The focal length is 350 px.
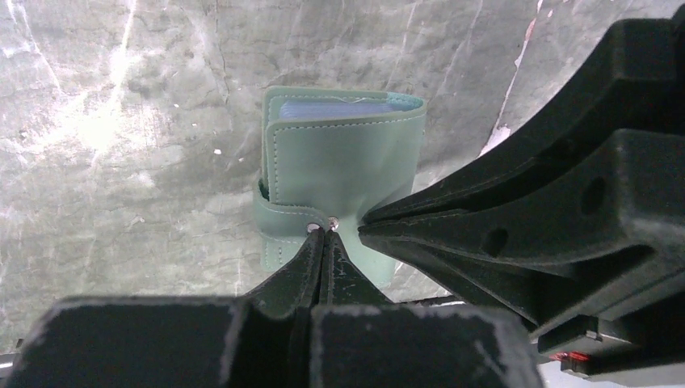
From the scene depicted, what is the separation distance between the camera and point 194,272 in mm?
191

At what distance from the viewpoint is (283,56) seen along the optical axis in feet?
0.482

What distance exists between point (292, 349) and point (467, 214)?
7.9 cm

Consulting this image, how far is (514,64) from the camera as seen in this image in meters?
0.180

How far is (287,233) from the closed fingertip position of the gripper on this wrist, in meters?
0.019

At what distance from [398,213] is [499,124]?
0.317 feet

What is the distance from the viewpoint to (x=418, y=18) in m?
0.154

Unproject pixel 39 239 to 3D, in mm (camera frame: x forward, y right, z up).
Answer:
(158, -138, -20)

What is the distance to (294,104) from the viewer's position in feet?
0.490

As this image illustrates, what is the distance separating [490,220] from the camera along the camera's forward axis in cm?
10.0

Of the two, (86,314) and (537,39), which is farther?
(537,39)

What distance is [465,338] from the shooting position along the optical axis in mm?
32

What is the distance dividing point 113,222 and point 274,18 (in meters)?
0.119

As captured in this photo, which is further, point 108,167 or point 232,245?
point 232,245

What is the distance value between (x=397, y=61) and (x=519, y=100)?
0.080 m

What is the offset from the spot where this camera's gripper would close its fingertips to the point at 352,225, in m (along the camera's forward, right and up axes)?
(0.017, 0.011, 0.003)

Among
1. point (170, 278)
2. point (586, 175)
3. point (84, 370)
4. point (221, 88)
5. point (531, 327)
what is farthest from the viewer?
point (170, 278)

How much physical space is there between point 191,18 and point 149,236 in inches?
4.09

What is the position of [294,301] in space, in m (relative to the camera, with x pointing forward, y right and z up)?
(0.076, -0.010, -0.023)

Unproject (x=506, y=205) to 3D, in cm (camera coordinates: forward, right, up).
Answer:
(9.7, 4.6, -0.3)

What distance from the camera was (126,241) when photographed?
170 mm

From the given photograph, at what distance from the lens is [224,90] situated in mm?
147

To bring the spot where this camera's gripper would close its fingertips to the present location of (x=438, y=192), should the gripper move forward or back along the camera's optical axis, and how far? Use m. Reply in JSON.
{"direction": "back", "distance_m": 0.019}

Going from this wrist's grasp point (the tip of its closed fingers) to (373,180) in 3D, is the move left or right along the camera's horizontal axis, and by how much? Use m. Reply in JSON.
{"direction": "right", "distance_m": 0.021}

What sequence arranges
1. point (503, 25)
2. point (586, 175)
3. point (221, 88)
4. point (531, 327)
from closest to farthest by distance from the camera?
point (586, 175) < point (531, 327) < point (221, 88) < point (503, 25)

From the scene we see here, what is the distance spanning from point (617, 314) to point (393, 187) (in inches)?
3.80

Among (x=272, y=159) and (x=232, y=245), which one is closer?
(x=272, y=159)
